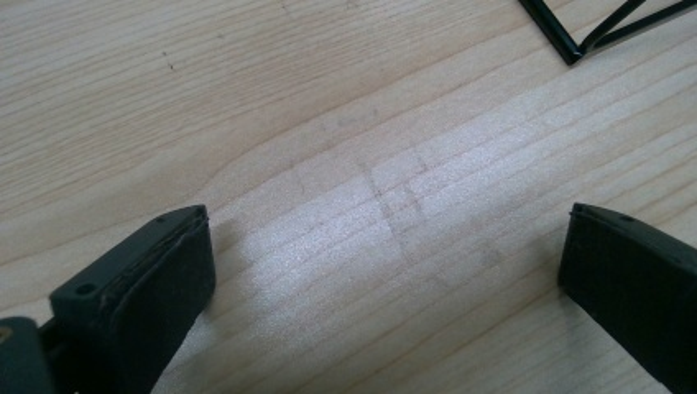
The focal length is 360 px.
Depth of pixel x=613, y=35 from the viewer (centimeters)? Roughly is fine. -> Estimated at 11 cm.
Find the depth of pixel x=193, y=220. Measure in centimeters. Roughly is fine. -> Somewhere near 8 cm.
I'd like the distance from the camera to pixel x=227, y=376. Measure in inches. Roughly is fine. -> That's 4 in.
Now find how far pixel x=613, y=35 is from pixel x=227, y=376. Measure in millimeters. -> Looks like 153 mm.
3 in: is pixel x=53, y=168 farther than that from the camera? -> Yes
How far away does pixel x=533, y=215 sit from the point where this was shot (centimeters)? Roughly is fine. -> Depth: 10 cm.
